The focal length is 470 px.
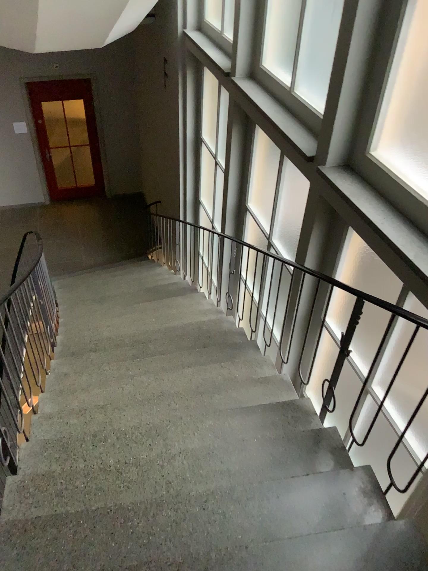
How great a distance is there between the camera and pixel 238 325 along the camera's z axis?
4.25 metres

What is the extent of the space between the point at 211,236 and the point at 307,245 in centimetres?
185

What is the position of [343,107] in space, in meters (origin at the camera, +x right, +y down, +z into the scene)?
(0.71, -0.94, 2.59)

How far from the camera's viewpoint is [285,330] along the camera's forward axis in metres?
3.11

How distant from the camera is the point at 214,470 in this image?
2.17m

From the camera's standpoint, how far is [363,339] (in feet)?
9.42

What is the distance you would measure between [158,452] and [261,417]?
633 millimetres

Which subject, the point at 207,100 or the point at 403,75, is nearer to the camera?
the point at 403,75

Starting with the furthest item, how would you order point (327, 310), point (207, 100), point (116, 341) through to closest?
point (207, 100) → point (116, 341) → point (327, 310)

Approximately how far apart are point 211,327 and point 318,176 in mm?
1919

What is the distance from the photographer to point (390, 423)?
227 cm

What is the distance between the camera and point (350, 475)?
2.08m

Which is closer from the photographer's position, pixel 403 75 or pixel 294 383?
pixel 403 75

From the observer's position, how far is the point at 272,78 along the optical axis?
367 centimetres

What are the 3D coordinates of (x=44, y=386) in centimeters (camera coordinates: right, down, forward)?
(-117, 74, 330)

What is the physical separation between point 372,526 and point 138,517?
0.90m

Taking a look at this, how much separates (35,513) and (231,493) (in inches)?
32.0

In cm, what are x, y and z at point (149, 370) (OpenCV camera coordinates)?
(-46, 66, 342)

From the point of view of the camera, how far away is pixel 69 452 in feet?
7.85

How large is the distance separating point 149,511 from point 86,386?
1466 millimetres

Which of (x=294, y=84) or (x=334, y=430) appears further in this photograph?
(x=294, y=84)

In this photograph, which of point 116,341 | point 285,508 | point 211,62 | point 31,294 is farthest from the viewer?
point 211,62

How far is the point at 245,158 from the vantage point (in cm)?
438
